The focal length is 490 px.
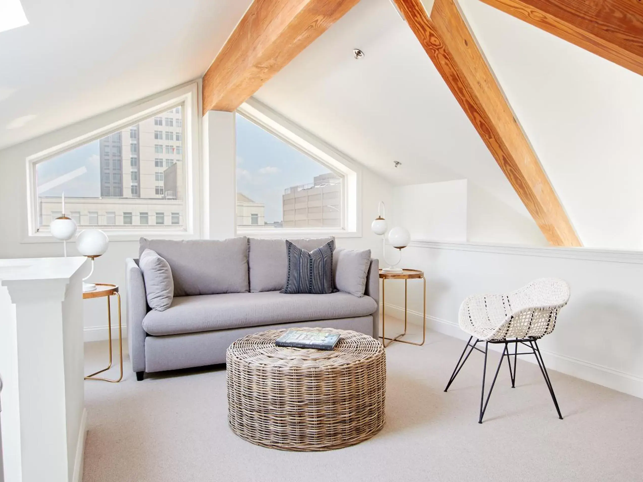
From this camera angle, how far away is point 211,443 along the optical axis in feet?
7.60

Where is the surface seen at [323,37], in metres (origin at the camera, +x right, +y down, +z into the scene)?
(0.01, -1.40, 3.36)

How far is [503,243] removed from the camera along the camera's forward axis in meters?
4.16

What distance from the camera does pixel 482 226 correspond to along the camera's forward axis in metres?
4.57

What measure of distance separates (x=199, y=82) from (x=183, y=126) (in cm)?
45

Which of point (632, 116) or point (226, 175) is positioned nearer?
point (632, 116)

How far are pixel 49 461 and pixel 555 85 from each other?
128 inches

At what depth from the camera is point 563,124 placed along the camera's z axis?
11.0 feet

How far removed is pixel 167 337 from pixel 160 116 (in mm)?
2366

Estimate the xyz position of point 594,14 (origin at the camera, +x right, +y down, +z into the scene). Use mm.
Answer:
(1244, -1033, 2234)

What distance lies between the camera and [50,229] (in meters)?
3.41

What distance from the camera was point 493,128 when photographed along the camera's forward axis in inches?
136

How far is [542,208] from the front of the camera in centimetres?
407

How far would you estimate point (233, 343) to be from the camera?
2.61m

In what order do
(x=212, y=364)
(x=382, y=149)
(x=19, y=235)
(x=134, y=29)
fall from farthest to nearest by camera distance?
1. (x=382, y=149)
2. (x=19, y=235)
3. (x=212, y=364)
4. (x=134, y=29)

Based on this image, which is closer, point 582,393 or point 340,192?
point 582,393

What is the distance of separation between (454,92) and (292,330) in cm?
191

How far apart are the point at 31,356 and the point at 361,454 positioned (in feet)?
4.62

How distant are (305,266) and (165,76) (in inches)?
75.9

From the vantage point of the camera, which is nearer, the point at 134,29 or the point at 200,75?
the point at 134,29

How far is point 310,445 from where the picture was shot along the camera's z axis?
7.36ft

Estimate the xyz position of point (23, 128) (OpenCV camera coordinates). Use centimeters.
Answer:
(-220, -83, 363)

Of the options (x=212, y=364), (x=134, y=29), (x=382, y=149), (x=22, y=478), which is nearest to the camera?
(x=22, y=478)
